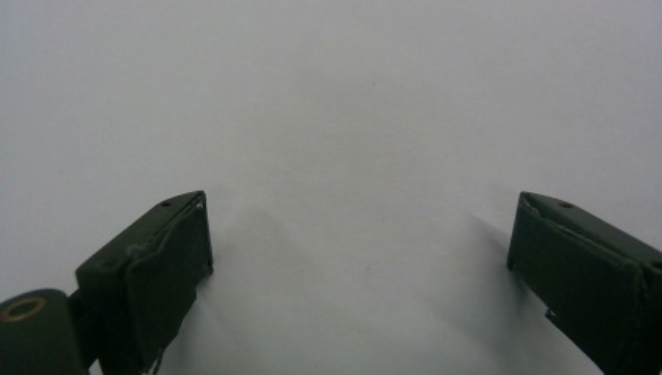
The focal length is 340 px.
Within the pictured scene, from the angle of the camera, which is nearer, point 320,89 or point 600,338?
point 600,338

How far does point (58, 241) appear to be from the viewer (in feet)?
0.35

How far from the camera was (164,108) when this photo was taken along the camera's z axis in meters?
0.13

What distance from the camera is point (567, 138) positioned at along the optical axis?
12.8 centimetres

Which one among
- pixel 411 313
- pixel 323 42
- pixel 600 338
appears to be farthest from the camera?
pixel 323 42

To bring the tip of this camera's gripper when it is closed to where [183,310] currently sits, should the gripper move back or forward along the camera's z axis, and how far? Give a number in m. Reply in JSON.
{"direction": "back", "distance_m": 0.039}

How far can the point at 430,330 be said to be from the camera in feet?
0.32

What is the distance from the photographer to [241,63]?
14.2cm

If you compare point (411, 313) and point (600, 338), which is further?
point (411, 313)

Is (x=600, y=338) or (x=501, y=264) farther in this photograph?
(x=501, y=264)

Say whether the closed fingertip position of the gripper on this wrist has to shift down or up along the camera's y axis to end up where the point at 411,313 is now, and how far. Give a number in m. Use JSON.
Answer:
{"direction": "down", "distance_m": 0.030}

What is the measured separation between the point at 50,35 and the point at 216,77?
80mm

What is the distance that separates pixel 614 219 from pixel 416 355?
3.24 inches

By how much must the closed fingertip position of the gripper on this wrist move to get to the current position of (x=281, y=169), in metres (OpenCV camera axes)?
(-0.026, -0.013, 0.007)

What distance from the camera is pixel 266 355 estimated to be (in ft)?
0.31

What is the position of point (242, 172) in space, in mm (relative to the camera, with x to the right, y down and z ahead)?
(-31, -5, 119)

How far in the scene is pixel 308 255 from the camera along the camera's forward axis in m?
0.11

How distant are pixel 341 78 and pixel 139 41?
0.09 m

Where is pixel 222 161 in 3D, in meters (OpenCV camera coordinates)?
(-0.038, -0.009, 0.121)

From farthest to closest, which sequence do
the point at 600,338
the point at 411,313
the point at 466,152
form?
the point at 466,152 > the point at 411,313 > the point at 600,338

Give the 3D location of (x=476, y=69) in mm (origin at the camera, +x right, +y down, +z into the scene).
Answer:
(62, -50, 143)

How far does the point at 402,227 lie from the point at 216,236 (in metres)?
0.06

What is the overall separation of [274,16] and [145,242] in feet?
0.43

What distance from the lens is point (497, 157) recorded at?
0.405 ft

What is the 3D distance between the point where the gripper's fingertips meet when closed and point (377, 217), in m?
0.008

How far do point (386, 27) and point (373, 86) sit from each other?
1.43 inches

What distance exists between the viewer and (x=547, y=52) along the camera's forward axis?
0.486 feet
